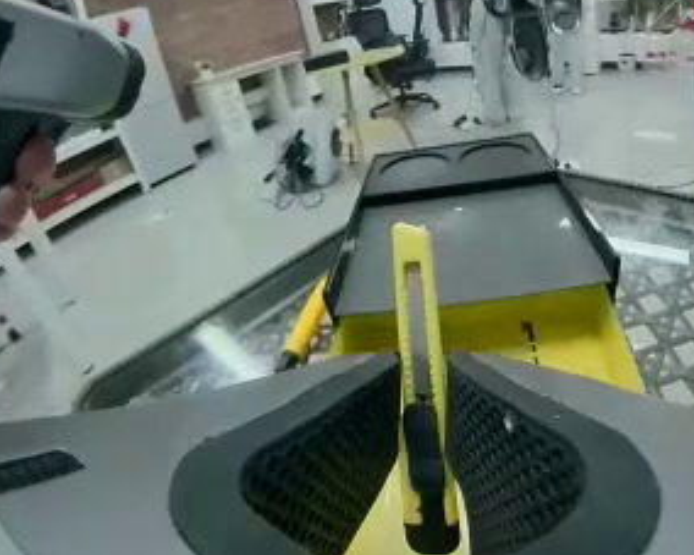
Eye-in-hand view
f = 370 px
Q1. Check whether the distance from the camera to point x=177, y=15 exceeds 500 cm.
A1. Nope.

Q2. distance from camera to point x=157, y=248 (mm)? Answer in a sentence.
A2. The z-distance from the camera to point x=157, y=248 is 2204 mm.

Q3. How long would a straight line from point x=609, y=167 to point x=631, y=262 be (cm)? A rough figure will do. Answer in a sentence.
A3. From point x=609, y=167 to point x=631, y=262 it is 172 cm.

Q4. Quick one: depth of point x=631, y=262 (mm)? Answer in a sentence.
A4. Point x=631, y=262 has a depth from the camera of 301 mm.

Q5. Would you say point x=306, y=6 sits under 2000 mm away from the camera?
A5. Nope.

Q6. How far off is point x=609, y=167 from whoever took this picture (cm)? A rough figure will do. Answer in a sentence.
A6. The distance from the camera to point x=609, y=167 is 154 cm.

